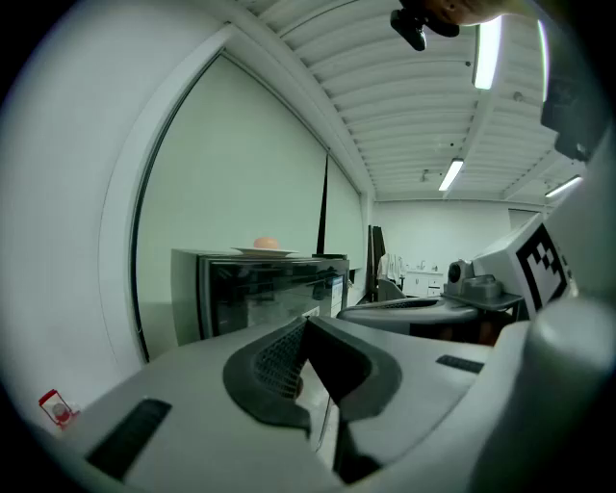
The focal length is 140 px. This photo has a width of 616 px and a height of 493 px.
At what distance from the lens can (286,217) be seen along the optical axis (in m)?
1.29

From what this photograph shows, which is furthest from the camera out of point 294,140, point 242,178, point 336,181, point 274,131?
point 336,181

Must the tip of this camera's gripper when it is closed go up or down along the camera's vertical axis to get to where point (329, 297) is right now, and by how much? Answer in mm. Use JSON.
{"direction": "down", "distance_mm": 63}

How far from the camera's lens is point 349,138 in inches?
75.20

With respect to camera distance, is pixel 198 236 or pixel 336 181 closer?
pixel 198 236

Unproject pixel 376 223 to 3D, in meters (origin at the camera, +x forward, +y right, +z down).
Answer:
(3.971, 2.048, -0.661)

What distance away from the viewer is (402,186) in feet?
10.46

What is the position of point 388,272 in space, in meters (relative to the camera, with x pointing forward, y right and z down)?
(2.740, 1.682, 0.542)

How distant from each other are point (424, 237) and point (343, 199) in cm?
271.6

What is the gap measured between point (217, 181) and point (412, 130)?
257.9cm

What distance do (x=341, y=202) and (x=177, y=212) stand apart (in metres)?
2.15

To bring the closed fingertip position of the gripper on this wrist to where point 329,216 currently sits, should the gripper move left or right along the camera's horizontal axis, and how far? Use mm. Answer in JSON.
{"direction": "right", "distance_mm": 313}

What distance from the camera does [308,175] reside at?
1543 millimetres

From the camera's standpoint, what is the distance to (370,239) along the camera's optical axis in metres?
3.29

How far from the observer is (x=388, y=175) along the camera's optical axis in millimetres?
2872

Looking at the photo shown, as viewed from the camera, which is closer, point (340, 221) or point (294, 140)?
point (294, 140)

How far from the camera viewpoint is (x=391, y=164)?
2.44 metres

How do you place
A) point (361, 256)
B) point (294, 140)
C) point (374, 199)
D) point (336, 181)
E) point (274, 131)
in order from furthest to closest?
1. point (374, 199)
2. point (361, 256)
3. point (336, 181)
4. point (294, 140)
5. point (274, 131)

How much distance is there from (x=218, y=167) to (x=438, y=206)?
4711 millimetres

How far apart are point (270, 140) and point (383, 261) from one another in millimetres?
2915

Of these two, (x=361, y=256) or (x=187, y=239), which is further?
(x=361, y=256)

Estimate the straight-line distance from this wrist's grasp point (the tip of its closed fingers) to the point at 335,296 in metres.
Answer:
0.26

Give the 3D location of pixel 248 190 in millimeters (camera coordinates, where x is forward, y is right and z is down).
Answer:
(947, -402, -396)

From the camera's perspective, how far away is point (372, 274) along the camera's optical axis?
125.47 inches

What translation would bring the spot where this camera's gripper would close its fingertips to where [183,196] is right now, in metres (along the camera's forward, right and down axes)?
(0.489, -0.639, -0.309)

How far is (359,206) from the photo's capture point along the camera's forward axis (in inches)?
122.80

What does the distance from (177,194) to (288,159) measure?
1.01m
